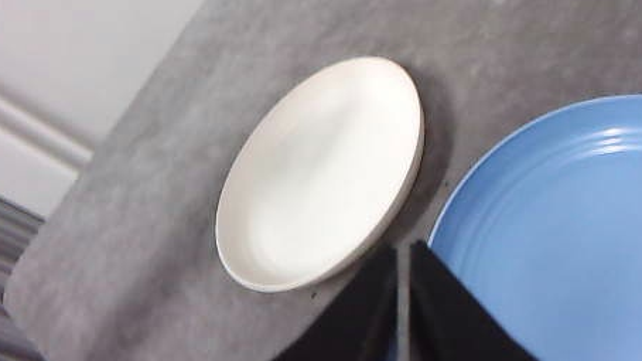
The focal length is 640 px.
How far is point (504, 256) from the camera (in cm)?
36.2
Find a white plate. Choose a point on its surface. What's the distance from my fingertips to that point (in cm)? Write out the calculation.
Where the fingertips would meet: at (405, 263), depth ≈ 12.3 cm
White plate: at (321, 176), depth ≈ 51.3 cm
Forward = object depth - fingertip depth = 51.3 - 12.3 = 39.0 cm
Right of the fingertips ≈ -6.4 cm
Down from the fingertips ≈ 2.4 cm
Distance = √(forward² + right² + down²) = √(39.0² + (-6.4)² + 2.4²) = 39.6 cm
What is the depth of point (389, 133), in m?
0.48
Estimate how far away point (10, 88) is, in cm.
130.2
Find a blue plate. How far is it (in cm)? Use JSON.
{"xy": [635, 232], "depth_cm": 32.9}
